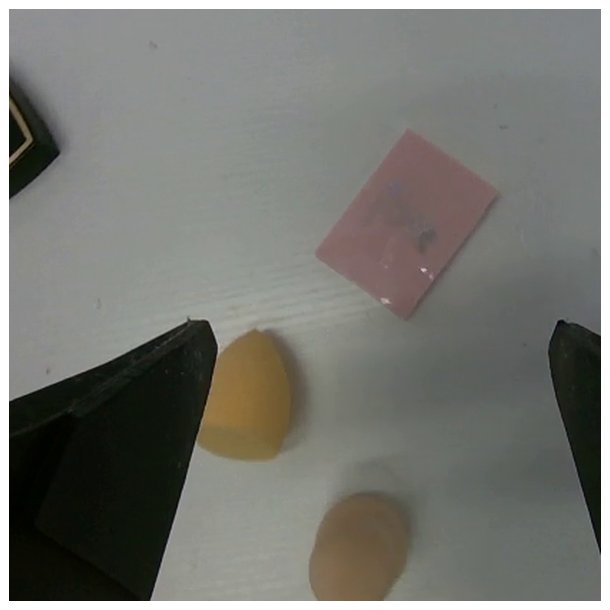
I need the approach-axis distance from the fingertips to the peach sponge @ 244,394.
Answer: About 0.023 metres along the axis.
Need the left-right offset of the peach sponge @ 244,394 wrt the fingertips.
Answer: About 0.054 metres left.
